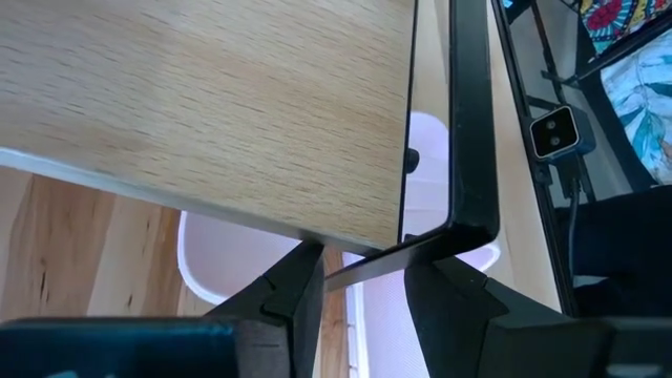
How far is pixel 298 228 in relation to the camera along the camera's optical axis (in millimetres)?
88

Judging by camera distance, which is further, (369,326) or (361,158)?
(369,326)

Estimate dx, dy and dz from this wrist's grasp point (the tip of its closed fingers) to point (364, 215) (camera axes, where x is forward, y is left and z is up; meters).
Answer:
(-0.018, 0.003, 0.013)

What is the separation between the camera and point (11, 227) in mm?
180

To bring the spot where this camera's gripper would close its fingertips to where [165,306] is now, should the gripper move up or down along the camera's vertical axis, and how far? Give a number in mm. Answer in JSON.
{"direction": "down", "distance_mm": 46}

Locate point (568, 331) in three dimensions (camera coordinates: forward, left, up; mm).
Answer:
(42, -29, -17)

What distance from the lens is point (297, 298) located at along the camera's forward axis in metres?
0.064

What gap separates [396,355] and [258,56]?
203mm

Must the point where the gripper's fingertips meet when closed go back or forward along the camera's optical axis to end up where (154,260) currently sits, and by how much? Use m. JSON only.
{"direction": "forward", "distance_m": 0.090}

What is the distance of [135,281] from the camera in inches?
7.55

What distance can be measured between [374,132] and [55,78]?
82mm

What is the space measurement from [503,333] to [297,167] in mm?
60

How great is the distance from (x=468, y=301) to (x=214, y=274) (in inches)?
6.93

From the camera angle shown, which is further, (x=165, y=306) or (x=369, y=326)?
(x=369, y=326)

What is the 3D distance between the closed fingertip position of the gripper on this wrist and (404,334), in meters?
0.149

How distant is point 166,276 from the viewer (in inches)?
7.82

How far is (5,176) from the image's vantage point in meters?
0.187

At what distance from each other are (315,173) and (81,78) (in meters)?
0.062

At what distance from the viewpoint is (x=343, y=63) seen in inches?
4.15

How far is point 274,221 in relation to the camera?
0.087m

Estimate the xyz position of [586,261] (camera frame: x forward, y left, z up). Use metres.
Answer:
(0.341, -0.251, -0.071)

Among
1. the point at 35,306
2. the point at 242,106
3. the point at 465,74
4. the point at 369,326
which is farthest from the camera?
the point at 369,326

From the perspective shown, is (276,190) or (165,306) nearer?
(276,190)

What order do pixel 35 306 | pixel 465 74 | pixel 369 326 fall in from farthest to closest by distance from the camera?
pixel 369 326
pixel 35 306
pixel 465 74

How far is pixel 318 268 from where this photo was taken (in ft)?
0.275

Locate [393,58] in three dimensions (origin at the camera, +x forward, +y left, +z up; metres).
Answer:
(0.111, -0.018, 0.044)
